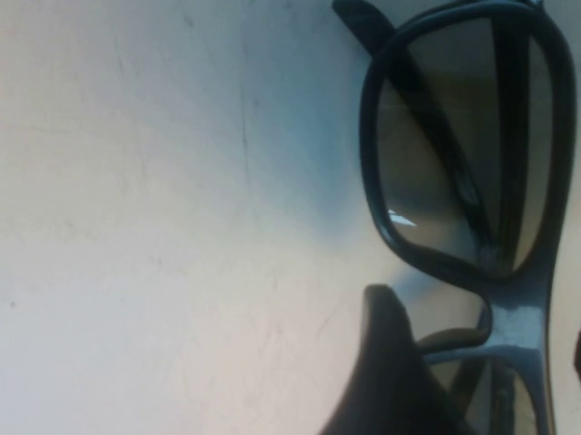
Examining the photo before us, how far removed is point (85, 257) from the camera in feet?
0.466

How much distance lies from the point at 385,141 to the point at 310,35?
0.108 ft

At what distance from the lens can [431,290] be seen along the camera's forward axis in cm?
15.7

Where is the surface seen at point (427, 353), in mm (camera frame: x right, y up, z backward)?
(35, -32, -133)

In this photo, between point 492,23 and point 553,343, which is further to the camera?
point 553,343

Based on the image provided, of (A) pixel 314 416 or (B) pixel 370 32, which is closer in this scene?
(B) pixel 370 32

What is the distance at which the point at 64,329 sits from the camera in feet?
0.484

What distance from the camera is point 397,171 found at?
145 mm

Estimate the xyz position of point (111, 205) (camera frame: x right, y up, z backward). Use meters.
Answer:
(-0.043, 0.005, -0.139)

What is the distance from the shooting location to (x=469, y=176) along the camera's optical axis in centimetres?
14.6

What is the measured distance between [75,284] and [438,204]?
0.099 m

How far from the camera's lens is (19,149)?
0.132m

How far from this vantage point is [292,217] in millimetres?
146

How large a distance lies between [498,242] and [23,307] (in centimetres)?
12.9

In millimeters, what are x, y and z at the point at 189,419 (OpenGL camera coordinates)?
(-27, -57, -161)

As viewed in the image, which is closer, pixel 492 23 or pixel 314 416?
pixel 492 23

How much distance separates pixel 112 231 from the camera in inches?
5.55

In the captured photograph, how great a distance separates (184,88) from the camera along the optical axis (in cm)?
13.2

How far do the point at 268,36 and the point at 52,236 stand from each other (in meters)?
0.073

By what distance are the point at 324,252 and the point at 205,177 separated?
3.8 centimetres

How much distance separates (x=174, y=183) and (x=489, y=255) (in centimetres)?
8.8
